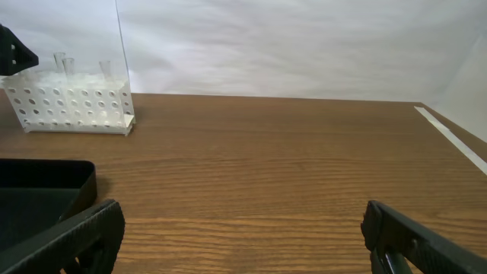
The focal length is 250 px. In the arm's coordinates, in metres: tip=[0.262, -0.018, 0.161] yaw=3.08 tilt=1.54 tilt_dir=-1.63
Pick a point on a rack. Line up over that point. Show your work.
Rack: pixel (72, 106)
Going straight down, the gripper lands: below the image
Offset right in the image ≈ -0.292 m
Offset up in the image ≈ 0.320 m
Image right, in the arm's axes = (cos(yaw), sin(yaw)) = (cos(3.08), sin(3.08)) = (-0.998, 0.062)
Image up, in the arm's axes = (-sin(yaw), cos(yaw)) = (-0.062, -0.998)
Move = offset right · image right + offset up · image up = -0.292 · (-0.998, 0.062) + 0.320 · (-0.062, -0.998) = (0.272, -0.337) m
Goal = tip + move = (0.262, -0.018) + (0.272, -0.337) = (0.534, -0.355) m
Distance to move = √(0.272² + (-0.337)²) = 0.433 m
Lined up already (within 0.02 m)? 0.433 ≥ 0.02, so no
